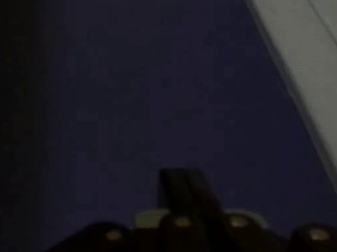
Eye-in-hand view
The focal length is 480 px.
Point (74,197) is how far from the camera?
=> 0.31 m
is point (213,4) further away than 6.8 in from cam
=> yes
